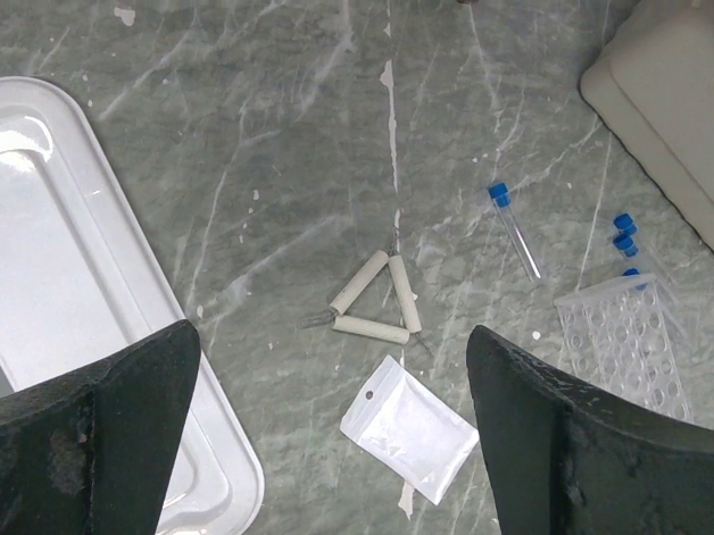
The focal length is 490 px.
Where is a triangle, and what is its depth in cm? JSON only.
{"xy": [370, 329], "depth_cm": 33.0}
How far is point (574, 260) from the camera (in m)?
0.406
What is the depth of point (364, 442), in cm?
32.7
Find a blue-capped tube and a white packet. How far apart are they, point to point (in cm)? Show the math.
Blue-capped tube: at (517, 233), depth ≈ 38.8 cm
White packet: at (408, 428), depth ≈ 33.8 cm
Gap across the image ≈ 16.7 cm
Depth gap = 38.8 - 33.8 = 5.0 cm
Distance = √(gap across the image² + depth gap²) = √(16.7² + 5.0²) = 17.4 cm
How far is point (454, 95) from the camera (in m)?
0.381
